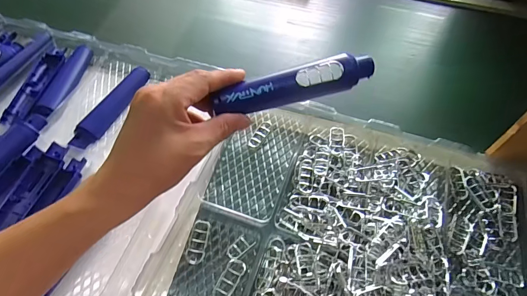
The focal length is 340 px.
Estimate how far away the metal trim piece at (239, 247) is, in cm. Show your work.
Edge pixels: (231, 259), (254, 240)
Real span ~ 3.7 cm
Apparent span = sqrt((254 - 231)**2 + (259 - 240)**2) = 30 px
Distance from the camera = focal length * real span / apparent span = 340 * 3.7 / 30 = 41.9 cm
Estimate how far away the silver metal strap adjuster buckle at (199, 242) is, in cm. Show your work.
Edge pixels: (202, 220), (192, 265)
Real span ~ 5.7 cm
Apparent span = sqrt((202 - 192)**2 + (265 - 220)**2) = 46 px
Distance from the camera = focal length * real span / apparent span = 340 * 5.7 / 46 = 42.1 cm
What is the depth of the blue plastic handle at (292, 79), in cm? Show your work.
Edge pixels: (212, 109), (374, 63)
Real span ~ 16.8 cm
Apparent span = sqrt((374 - 212)**2 + (109 - 63)**2) = 168 px
Distance from the camera = focal length * real span / apparent span = 340 * 16.8 / 168 = 34.0 cm
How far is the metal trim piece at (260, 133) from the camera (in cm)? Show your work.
Edge pixels: (269, 122), (249, 148)
Real span ~ 5.1 cm
Apparent span = sqrt((269 - 249)**2 + (148 - 122)**2) = 33 px
Distance from the camera = focal length * real span / apparent span = 340 * 5.1 / 33 = 52.5 cm
